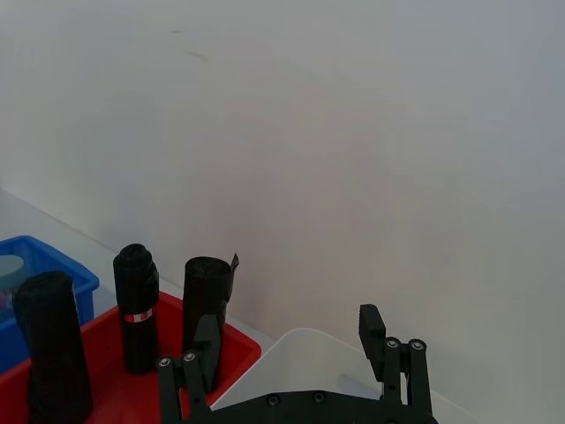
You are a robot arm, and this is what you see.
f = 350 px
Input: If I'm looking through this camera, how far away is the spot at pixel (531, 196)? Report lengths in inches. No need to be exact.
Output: 12 in
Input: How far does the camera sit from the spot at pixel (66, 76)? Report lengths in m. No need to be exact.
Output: 0.55 m
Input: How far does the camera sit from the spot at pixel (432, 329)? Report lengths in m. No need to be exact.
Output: 0.38 m
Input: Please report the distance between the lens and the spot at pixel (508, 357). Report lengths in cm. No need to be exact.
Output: 34 cm
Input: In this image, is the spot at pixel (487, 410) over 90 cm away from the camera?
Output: No
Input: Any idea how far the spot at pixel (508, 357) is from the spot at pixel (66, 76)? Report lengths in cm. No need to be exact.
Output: 71 cm
